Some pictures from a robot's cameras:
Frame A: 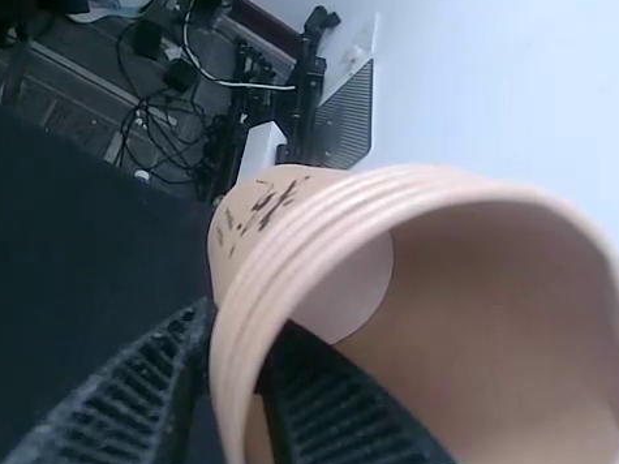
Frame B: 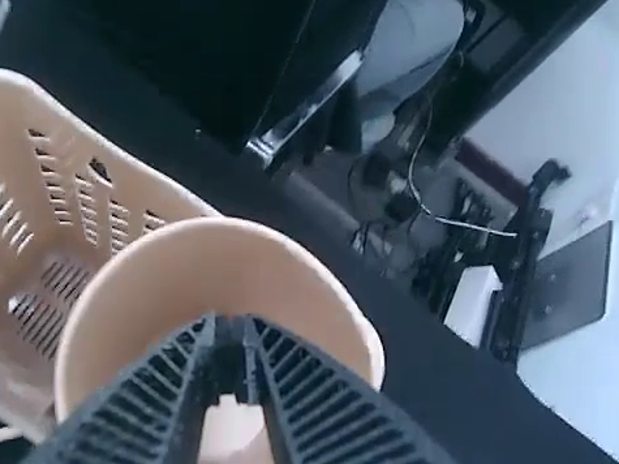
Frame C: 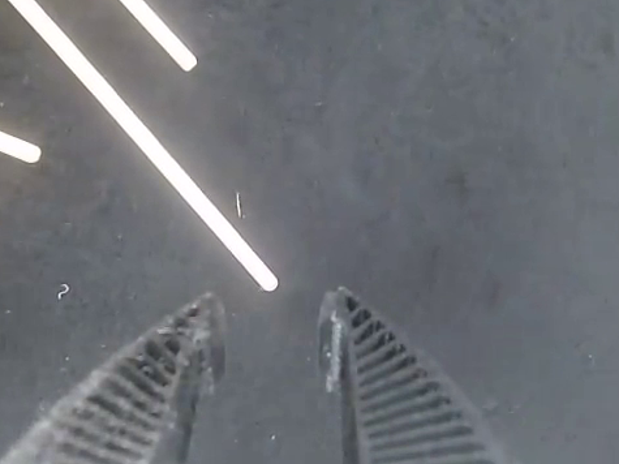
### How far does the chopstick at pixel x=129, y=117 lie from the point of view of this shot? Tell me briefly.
Maybe 0.196 m.

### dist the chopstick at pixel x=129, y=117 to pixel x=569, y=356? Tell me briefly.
roughly 0.200 m

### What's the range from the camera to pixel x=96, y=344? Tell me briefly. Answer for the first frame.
Its depth is about 0.324 m.

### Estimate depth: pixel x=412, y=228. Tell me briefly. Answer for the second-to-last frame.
Maybe 1.634 m.

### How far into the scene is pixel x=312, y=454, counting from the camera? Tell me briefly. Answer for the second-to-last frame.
Close to 0.091 m.

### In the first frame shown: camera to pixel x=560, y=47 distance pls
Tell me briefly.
Estimated at 0.909 m.

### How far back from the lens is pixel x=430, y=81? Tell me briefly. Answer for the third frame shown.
It's about 0.231 m away.

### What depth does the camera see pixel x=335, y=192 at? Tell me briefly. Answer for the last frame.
It's roughly 0.220 m from the lens.

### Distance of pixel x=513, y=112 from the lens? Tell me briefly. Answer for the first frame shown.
Maybe 0.943 m.

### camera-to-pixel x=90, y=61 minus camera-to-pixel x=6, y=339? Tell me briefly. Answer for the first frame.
1.107 m farther.

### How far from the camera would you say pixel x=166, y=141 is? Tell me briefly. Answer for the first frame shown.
Approximately 1.434 m.

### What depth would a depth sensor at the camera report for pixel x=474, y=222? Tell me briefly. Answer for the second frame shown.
It's roughly 1.688 m from the lens.

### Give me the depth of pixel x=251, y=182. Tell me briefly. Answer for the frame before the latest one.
I'd estimate 0.417 m.

